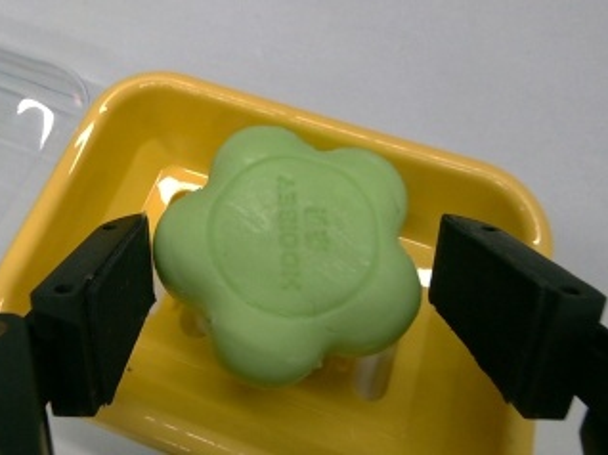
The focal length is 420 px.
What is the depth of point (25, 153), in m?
0.153
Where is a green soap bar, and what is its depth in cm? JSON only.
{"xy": [282, 259], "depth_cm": 9.1}
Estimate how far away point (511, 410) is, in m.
0.086
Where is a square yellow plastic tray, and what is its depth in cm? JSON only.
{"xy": [155, 127], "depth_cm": 13.0}
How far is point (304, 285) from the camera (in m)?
0.089
